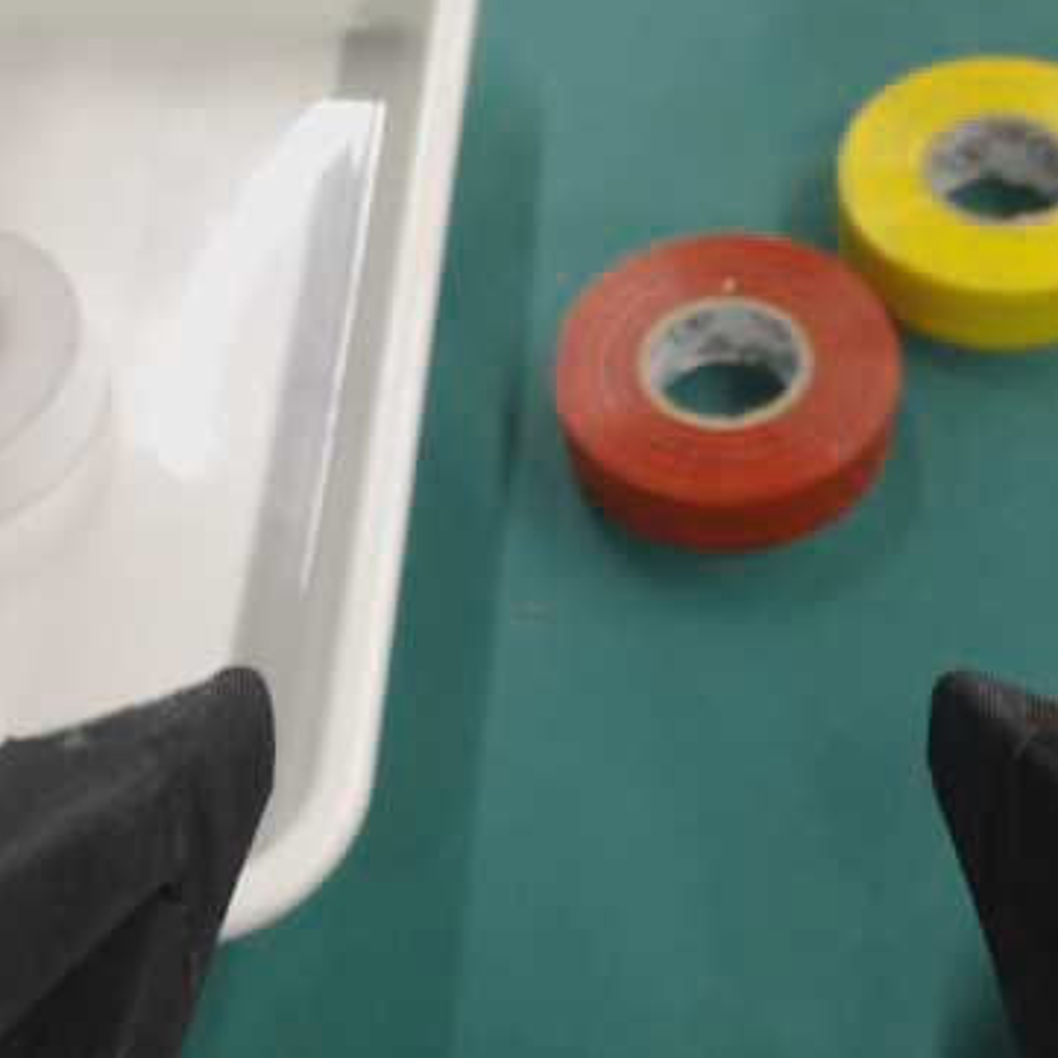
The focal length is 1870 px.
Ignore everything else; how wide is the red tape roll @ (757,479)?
2.8in.
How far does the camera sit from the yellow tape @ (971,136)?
17.2in.
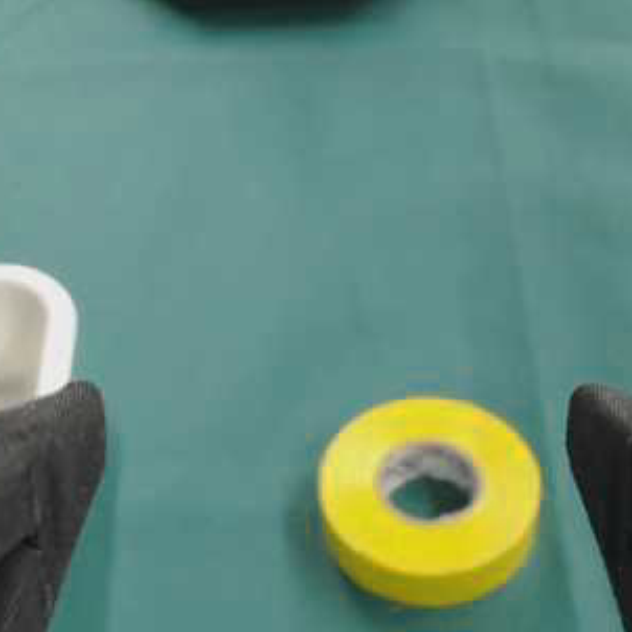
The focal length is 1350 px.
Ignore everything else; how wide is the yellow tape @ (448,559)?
2.8in.
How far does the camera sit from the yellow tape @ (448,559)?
17.0in.
